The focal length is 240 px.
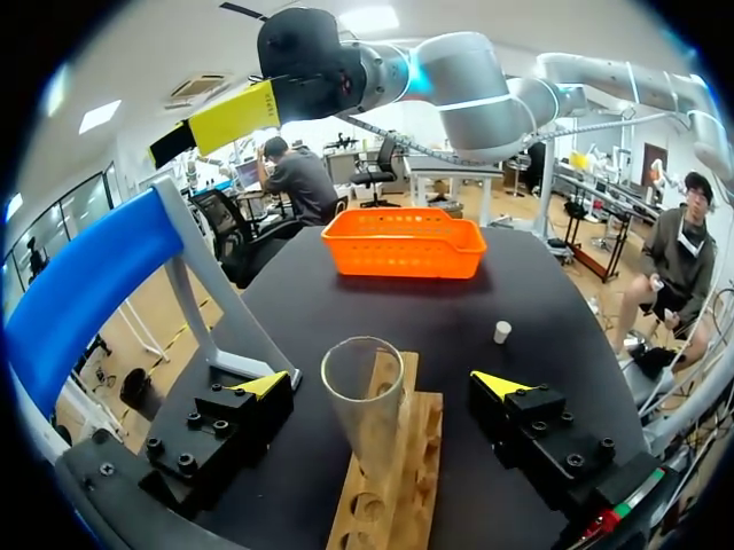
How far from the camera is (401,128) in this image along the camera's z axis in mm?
4137

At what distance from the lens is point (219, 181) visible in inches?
104.35

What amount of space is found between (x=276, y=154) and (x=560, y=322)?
1.778m

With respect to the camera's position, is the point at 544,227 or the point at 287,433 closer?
the point at 287,433

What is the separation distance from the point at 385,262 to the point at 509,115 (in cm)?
31.8

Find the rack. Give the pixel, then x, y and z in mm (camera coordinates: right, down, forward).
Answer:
(420, 449), at (41, 157, 194)

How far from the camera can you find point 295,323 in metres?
0.375

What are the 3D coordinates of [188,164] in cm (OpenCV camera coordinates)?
(-196.4, -126.9, 170.2)

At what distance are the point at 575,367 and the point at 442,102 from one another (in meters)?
0.391

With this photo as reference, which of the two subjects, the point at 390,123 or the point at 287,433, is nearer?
the point at 287,433

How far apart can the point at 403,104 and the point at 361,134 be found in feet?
3.520

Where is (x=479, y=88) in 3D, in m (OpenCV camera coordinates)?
(0.114, -0.222, 0.186)

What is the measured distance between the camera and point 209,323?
5.043ft

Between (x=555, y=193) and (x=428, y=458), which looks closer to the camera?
(x=428, y=458)

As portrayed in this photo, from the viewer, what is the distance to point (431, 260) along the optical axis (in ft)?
1.363

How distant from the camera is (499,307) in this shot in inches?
14.32

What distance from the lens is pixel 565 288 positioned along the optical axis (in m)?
0.384

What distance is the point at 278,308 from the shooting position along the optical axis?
1.340 feet
